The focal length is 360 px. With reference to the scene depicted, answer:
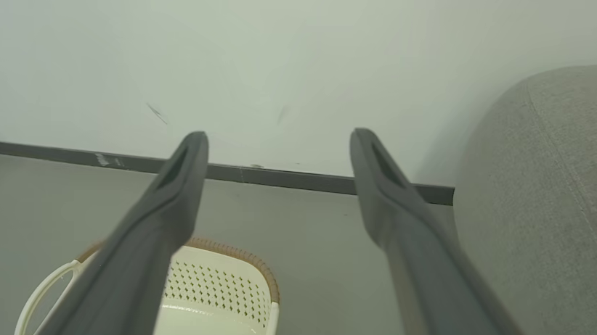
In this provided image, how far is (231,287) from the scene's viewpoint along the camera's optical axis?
0.50m

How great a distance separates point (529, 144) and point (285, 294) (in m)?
0.39

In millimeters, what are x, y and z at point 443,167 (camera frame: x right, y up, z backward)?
(231, 3, -608)

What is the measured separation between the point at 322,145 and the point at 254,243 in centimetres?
21.1

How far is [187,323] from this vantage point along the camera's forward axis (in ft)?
1.78

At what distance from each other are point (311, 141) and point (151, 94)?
0.30 m

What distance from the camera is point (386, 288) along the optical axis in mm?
579

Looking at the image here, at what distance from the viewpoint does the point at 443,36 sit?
45.0 cm

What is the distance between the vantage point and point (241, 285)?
0.49m

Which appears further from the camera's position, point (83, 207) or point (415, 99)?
point (83, 207)

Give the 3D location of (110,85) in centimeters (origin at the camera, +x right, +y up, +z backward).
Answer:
(-34.7, 15.2, -62.3)

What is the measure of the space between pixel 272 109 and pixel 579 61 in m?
0.40

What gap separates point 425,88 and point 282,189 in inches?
13.68

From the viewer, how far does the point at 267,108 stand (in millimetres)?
591

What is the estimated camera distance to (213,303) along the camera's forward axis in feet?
1.78

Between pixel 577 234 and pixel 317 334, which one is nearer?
pixel 577 234

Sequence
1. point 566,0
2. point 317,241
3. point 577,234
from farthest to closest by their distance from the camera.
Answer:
point 317,241
point 566,0
point 577,234

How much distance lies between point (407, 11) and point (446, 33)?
0.06 m

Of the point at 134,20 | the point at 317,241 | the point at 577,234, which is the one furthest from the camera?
the point at 317,241

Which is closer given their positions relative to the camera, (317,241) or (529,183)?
(529,183)

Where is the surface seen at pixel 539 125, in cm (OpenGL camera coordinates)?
(22.4, 4.0, -35.3)

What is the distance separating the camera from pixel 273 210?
0.70 meters

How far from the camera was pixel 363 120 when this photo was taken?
569 mm
